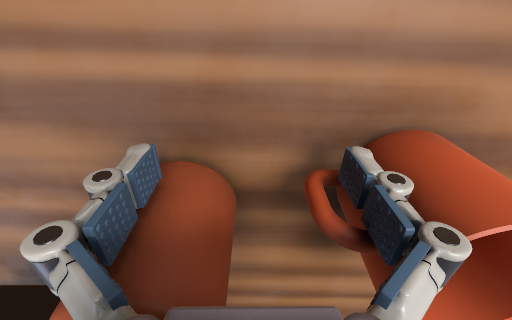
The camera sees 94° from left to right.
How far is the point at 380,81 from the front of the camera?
14.4 cm

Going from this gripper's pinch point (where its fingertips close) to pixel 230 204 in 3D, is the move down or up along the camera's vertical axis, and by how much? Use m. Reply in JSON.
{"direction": "down", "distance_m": 0.030}

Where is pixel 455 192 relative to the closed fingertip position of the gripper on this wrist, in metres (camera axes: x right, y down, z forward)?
(0.092, 0.014, -0.033)

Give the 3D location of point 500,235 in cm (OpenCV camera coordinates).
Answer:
(14.6, 4.5, 14.3)

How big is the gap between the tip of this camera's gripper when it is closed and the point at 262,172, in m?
0.04

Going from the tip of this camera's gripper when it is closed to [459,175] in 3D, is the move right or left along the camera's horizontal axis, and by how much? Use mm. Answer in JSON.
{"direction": "right", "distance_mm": 100}

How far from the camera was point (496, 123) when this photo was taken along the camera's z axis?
0.16 meters

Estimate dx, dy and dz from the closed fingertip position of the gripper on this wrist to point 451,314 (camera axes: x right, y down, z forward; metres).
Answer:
(0.117, 0.090, 0.000)

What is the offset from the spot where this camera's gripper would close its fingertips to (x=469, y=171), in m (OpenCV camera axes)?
(0.106, 0.005, -0.024)

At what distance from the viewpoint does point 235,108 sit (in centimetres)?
15.2

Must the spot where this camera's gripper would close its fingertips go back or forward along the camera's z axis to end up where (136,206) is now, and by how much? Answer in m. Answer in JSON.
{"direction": "back", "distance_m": 0.020}

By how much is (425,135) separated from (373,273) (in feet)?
0.30

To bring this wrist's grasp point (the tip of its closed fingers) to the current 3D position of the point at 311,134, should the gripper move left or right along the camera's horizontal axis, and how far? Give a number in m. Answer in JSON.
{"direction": "right", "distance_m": 0.040}

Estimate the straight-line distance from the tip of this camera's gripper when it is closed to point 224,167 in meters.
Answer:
0.04

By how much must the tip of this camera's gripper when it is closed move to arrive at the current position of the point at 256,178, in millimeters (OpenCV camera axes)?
(3, 13, 42)

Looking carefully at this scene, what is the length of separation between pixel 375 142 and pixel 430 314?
107mm

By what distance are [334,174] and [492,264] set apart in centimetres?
10.7

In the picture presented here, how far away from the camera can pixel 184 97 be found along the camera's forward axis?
147 millimetres

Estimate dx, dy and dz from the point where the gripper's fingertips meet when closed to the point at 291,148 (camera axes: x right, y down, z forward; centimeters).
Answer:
(2.8, -0.9, 2.8)

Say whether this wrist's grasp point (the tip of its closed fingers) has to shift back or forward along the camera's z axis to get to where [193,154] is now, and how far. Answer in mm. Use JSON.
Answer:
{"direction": "forward", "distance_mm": 30}
